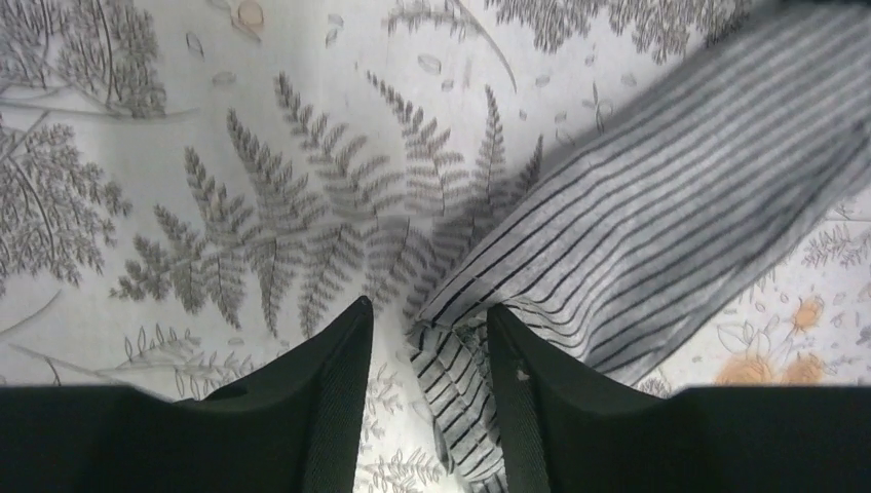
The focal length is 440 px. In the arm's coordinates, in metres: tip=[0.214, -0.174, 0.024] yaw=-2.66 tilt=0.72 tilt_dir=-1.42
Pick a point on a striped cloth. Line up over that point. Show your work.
Striped cloth: pixel (664, 218)
Going straight down, the gripper lands at: (417, 290)
Gap right in the image ≈ 0.103 m
Gap up in the image ≈ 0.026 m
Image right, in the arm's axes = (cos(yaw), sin(yaw)) = (cos(-2.66), sin(-2.66)) = (-0.886, -0.463)
Image up, in the arm's axes = (-sin(yaw), cos(yaw)) = (0.463, -0.886)
Move = gap right × image right + gap up × image up = 0.103 × (-0.886, -0.463) + 0.026 × (0.463, -0.886) = (-0.079, -0.071) m
Goal = tip + move = (0.214, -0.174) + (-0.079, -0.071) = (0.135, -0.245) m
Length of the move = √((-0.079)² + (-0.071)²) = 0.106 m
Lined up already (within 0.02 m)? 0.106 ≥ 0.02, so no
